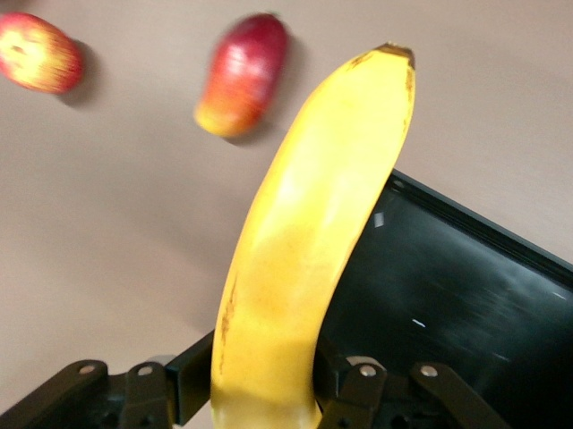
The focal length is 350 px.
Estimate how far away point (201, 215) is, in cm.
39.1
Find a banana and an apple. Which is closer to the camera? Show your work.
Banana: at (333, 164), depth: about 10.1 cm
Apple: at (40, 58), depth: about 34.4 cm
Depths: 10.1 < 34.4
Closer to the camera: banana
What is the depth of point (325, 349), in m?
0.130
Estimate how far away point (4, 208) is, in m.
0.447
